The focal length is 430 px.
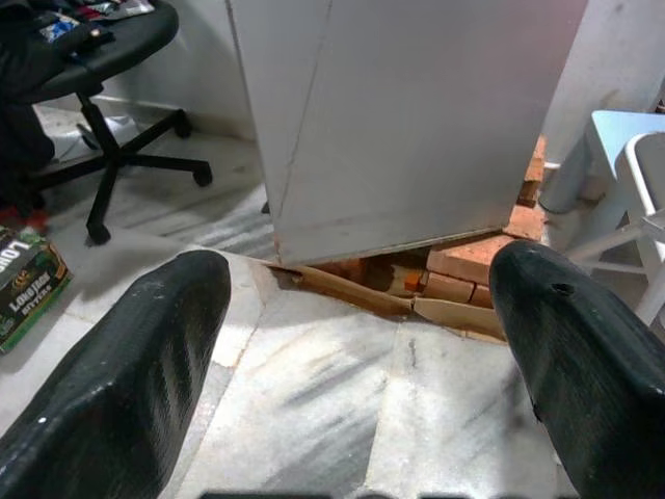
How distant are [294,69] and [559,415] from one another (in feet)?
1.860

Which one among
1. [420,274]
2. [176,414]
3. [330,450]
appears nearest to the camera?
[176,414]

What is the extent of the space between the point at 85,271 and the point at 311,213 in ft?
2.372

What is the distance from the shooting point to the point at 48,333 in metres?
0.992

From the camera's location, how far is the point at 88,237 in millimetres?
1201

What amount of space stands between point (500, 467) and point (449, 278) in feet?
1.146

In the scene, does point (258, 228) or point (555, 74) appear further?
point (258, 228)

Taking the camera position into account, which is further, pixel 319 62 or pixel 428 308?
pixel 428 308

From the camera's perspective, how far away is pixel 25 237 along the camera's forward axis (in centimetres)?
100.3

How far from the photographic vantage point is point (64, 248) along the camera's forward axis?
1179 mm

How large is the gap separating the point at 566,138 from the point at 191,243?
3.330 ft

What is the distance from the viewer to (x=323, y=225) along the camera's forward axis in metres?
0.773

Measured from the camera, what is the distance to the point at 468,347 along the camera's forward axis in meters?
0.892

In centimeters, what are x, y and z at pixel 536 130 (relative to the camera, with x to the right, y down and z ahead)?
(33.2, -19.5, 69.4)

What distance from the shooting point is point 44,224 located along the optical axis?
1.250 metres

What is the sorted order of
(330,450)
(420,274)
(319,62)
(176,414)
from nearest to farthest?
1. (176,414)
2. (319,62)
3. (330,450)
4. (420,274)

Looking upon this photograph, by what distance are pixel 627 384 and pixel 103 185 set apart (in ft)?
4.562

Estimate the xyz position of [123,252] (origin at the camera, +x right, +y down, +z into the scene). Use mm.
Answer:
(-574, 8, 1153)

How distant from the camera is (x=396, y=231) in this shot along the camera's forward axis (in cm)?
81.1

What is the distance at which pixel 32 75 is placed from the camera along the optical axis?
86.0 cm

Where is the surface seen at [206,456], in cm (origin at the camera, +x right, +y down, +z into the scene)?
(-23.6, 38.2, 78.0)

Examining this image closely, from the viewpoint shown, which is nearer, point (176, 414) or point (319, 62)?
point (176, 414)

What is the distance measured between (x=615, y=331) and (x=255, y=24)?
551mm
